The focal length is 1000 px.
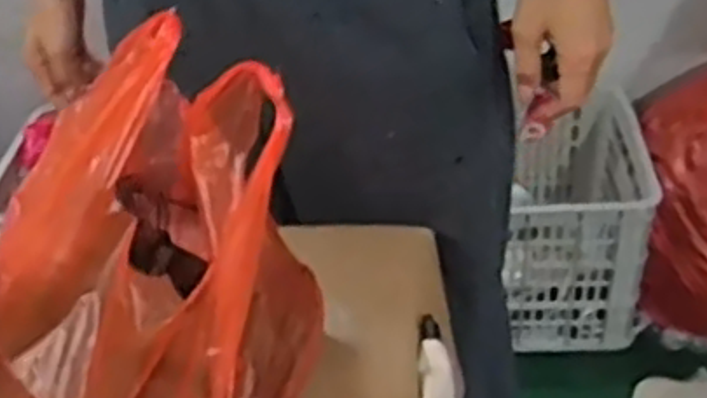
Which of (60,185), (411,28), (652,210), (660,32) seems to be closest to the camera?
(60,185)

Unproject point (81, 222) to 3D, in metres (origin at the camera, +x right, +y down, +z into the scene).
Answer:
(-0.155, 0.013, 0.559)

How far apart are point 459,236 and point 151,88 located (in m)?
0.342

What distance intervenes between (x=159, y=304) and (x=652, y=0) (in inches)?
50.51

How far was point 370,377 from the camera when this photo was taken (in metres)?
0.630

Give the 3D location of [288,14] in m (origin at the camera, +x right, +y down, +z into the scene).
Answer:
(-0.046, -0.131, 0.706)

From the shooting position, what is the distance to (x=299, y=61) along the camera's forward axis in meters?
0.724

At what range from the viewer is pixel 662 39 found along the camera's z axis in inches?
65.47

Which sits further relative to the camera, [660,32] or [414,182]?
[660,32]

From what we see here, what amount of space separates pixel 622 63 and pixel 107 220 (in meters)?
1.295

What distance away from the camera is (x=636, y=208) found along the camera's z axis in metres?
1.475

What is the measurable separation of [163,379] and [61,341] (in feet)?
0.218

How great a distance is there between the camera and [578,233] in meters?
1.487

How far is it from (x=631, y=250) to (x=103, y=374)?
3.594 ft

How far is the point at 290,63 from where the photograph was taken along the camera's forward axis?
725 millimetres

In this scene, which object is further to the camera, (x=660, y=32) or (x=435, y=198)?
(x=660, y=32)

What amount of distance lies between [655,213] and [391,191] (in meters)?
0.811

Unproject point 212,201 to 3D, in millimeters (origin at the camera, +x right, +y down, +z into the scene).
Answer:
(-81, 2, 571)

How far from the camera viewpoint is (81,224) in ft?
1.834

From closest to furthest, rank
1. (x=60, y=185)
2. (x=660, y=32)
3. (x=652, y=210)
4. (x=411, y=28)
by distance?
(x=60, y=185), (x=411, y=28), (x=652, y=210), (x=660, y=32)

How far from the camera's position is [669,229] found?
4.834ft

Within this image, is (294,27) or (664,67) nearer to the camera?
(294,27)

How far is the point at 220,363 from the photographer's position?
1.749 ft
